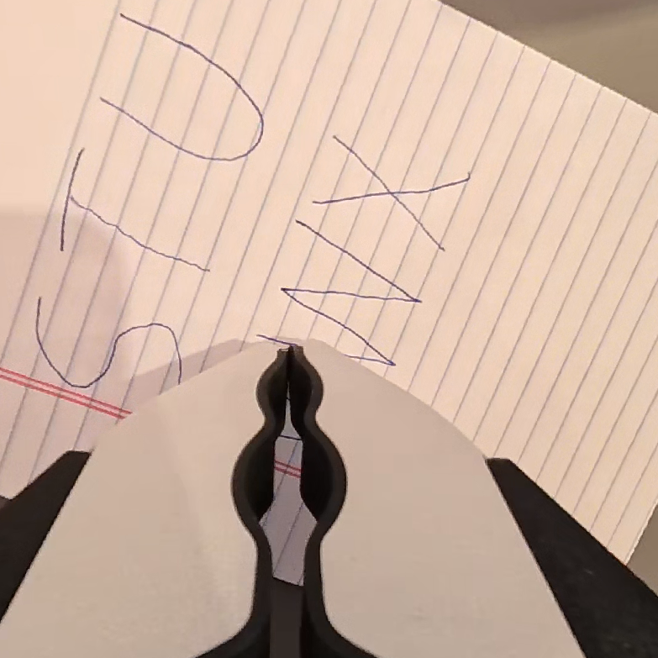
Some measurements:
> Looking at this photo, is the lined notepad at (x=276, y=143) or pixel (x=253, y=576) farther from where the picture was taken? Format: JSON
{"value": "lined notepad at (x=276, y=143)"}
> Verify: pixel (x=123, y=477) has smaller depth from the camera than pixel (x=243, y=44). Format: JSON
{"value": true}
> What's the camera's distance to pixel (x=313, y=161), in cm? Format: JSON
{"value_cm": 14.5}
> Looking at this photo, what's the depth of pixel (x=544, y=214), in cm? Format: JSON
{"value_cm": 15.6}
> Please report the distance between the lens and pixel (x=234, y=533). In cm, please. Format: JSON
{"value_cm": 8.0}
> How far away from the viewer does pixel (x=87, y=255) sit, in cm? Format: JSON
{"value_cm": 13.8}
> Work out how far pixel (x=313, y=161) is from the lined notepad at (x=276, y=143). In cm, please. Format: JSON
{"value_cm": 0.8}
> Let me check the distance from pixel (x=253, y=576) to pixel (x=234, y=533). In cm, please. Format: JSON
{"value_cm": 0.7}
